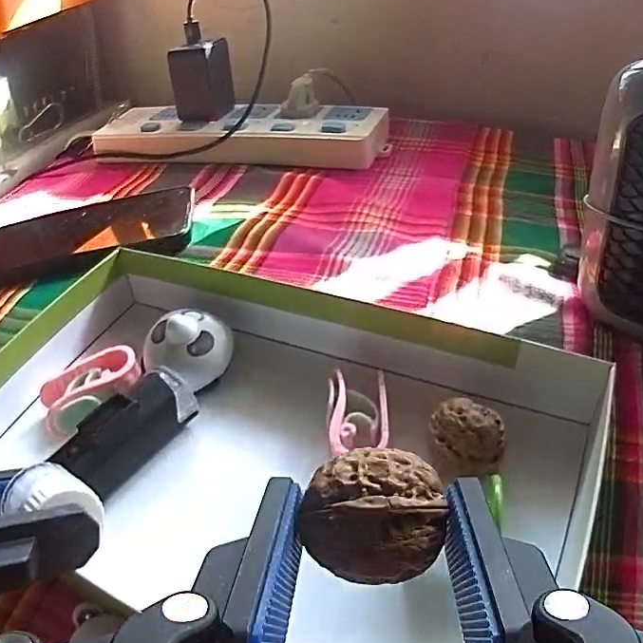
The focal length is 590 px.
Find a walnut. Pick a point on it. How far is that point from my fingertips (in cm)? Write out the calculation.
Where the fingertips would meet: at (372, 510), depth ≈ 12.9 cm
Walnut: at (373, 515), depth ≈ 10.6 cm
Ahead = object depth − fingertip depth = 10.6 − 12.9 = -2.3 cm
Right of the fingertips ≈ 0.0 cm
Down from the fingertips ≈ -0.6 cm
Total distance = √(ahead² + right² + down²) = √((-2.3)² + 0.0² + (-0.6)²) = 2.4 cm
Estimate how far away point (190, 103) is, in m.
0.433
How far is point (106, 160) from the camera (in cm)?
45.9
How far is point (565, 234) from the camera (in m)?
0.344
